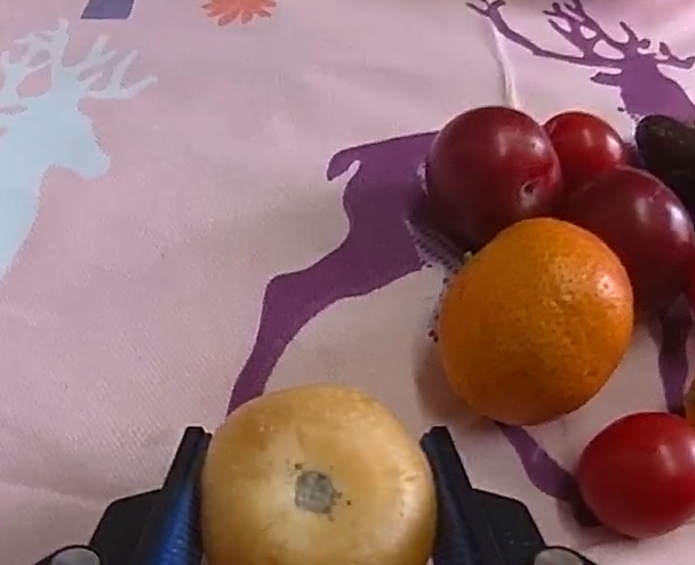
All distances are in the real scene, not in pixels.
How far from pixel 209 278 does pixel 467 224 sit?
0.071 m

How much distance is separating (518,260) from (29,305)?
12.8cm

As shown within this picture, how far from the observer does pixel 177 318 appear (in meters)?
0.162

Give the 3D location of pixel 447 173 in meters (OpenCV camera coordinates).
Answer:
(0.026, -0.028, 0.161)

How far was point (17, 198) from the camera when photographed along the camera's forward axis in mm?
183

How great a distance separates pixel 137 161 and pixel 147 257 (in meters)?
0.041

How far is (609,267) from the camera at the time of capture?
0.422 ft

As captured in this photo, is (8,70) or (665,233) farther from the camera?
(8,70)

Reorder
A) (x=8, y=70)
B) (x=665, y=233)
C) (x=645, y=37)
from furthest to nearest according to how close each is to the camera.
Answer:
(x=645, y=37), (x=8, y=70), (x=665, y=233)

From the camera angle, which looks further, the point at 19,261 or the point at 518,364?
the point at 19,261

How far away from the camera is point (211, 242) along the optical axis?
0.178 meters

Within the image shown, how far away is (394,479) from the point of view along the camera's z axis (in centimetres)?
9.7

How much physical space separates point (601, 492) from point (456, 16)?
20.4 centimetres

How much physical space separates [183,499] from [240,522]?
10mm

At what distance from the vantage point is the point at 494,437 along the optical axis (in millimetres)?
147

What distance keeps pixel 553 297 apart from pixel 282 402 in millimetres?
57

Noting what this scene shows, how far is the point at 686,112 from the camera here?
8.97 inches

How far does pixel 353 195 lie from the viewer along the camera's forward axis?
0.191 metres

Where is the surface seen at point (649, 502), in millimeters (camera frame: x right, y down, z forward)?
(65, 46, 118)

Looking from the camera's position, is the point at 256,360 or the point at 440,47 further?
the point at 440,47

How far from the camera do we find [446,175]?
0.161 meters

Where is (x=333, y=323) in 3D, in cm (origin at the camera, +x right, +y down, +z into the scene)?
(-0.4, 1.1, 16.5)

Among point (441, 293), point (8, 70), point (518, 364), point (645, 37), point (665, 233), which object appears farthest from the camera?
point (645, 37)
